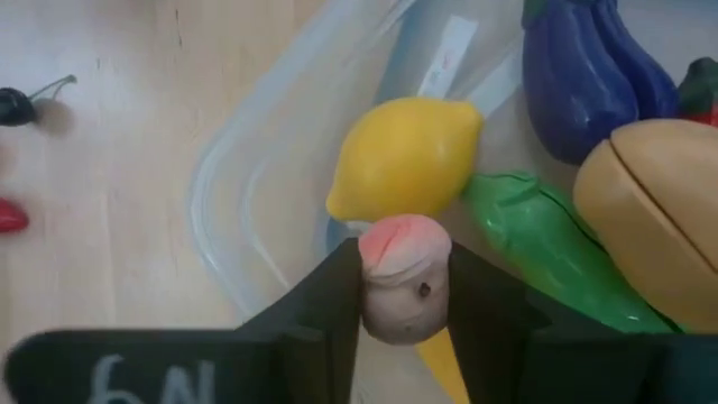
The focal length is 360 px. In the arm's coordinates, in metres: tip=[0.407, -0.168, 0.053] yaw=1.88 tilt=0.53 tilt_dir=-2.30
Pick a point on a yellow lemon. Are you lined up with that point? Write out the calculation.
Yellow lemon: at (406, 157)
Where the gripper would land: (392, 261)
Gap right in the image ≈ 0.003 m
Gap up in the image ≈ 0.033 m
Image right, in the arm's axes = (cos(yaw), sin(yaw)) = (cos(1.88), sin(1.88)) = (-0.304, 0.953)
Image up, in the arm's axes = (-sin(yaw), cos(yaw)) = (-0.953, -0.304)
Move = gap right · image right + gap up · image up = 0.003 · (-0.304, 0.953) + 0.033 · (-0.953, -0.304) = (-0.032, -0.007) m
New position = tip + move = (0.407, -0.168) + (-0.032, -0.007) = (0.375, -0.175) m
Length of the move = √((-0.032)² + (-0.007)²) = 0.033 m
Lined up (within 0.02 m)? 0.033 ≥ 0.02, so no
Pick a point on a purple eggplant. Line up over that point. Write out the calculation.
Purple eggplant: at (583, 73)
Where the gripper would land: (392, 261)
Gap right in the image ≈ 0.057 m
Gap up in the image ≈ 0.057 m
Image right, in the arm's axes = (cos(yaw), sin(yaw)) = (cos(1.88), sin(1.88)) = (-0.304, 0.953)
Image up, in the arm's axes = (-sin(yaw), cos(yaw)) = (-0.953, -0.304)
Move = gap right · image right + gap up · image up = 0.057 · (-0.304, 0.953) + 0.057 · (-0.953, -0.304) = (-0.072, 0.037) m
New position = tip + move = (0.407, -0.168) + (-0.072, 0.037) = (0.335, -0.131) m
Length of the move = √((-0.072)² + 0.037²) = 0.081 m
Lined up before moving (within 0.02 m)? 0.081 ≥ 0.02, so no
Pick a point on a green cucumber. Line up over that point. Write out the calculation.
Green cucumber: at (539, 235)
Where the gripper would land: (392, 261)
Gap right in the image ≈ 0.043 m
Gap up in the image ≈ 0.008 m
Image right, in the arm's axes = (cos(yaw), sin(yaw)) = (cos(1.88), sin(1.88)) = (-0.304, 0.953)
Image up, in the arm's axes = (-sin(yaw), cos(yaw)) = (-0.953, -0.304)
Move = gap right · image right + gap up · image up = 0.043 · (-0.304, 0.953) + 0.008 · (-0.953, -0.304) = (-0.021, 0.039) m
New position = tip + move = (0.407, -0.168) + (-0.021, 0.039) = (0.386, -0.129) m
Length of the move = √((-0.021)² + 0.039²) = 0.044 m
Lined up before moving (within 0.02 m)? 0.044 ≥ 0.02, so no
